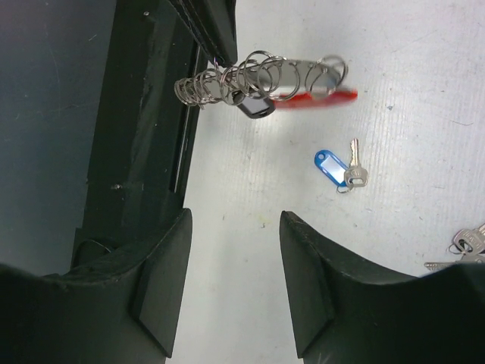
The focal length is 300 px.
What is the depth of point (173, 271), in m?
0.108
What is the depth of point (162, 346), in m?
0.094
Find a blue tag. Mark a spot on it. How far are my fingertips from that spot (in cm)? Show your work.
Where the fingertips would meet: pixel (235, 218), depth ≈ 14.9 cm
Blue tag: pixel (334, 168), depth ≈ 33.0 cm
Forward = object depth − fingertip depth = 33.0 − 14.9 = 18.1 cm
Right of the fingertips ≈ 10.6 cm
Down from the fingertips ≈ -3.2 cm
Total distance = √(forward² + right² + down²) = √(18.1² + 10.6² + (-3.2)²) = 21.2 cm
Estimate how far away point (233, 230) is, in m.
0.361
